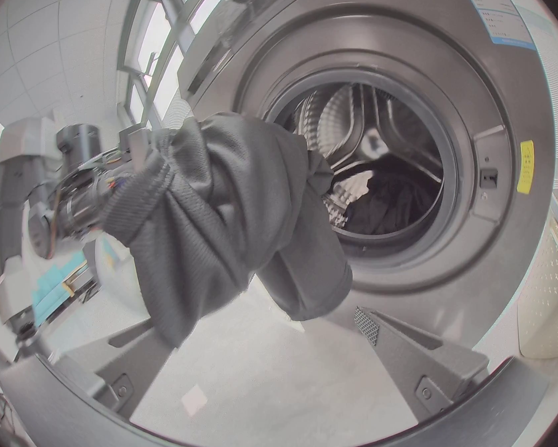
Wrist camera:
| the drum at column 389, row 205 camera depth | 13.3 inches. |
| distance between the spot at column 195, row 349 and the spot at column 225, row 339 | 5.7 inches. |
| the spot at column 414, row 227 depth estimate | 9.9 inches. |
